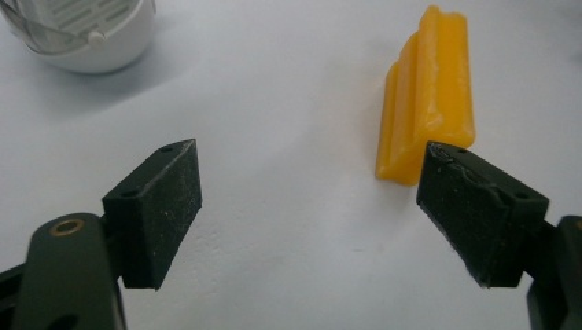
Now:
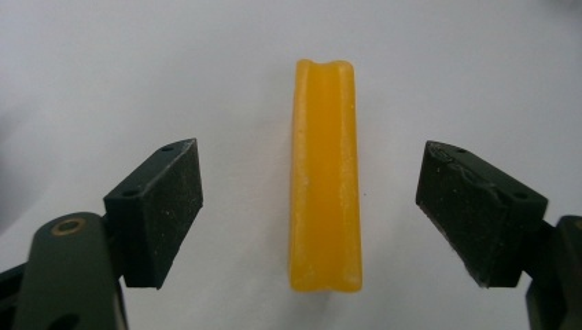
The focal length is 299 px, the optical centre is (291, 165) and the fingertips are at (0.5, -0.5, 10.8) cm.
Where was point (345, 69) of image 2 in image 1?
[461, 24]
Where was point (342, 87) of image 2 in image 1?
[460, 38]
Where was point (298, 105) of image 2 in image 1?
[427, 48]
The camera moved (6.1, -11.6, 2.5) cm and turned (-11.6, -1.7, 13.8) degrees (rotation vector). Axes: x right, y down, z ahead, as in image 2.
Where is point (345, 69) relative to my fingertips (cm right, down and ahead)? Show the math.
Same point in image 1: (461, 24)
Lens distortion: small
With the camera's turn undone = (461, 24) rotated by (11.6, 1.7, -13.8) degrees = (446, -109)
Shift in y = -109 - 69 = -178 px
Pixels from centre = -109 - 165 = -274 px
Depth = (focal length * move down - pixels from centre * move ahead) / shift = (299 * (-11.6) - (-274) * 2.5) / (-178) = (-3468.4 - (-685)) / (-178) = -2783.4 / (-178) = 15.6 cm
Right of the camera = (x - centre x) * depth / focal length = (345 - 291) * 15.6 / 299 = 2.8 cm
Down from the camera = (y - centre y) * depth / focal length = (69 - 165) * 15.6 / 299 = -5.0 cm
From the fingertips = (right, down, depth) - fingertips = (2.8, -5.0, 15.6) - (0.5, -0.5, 10.8) = (2.3, -4.5, 4.8) cm
Would the fingertips close on that exact spot? no
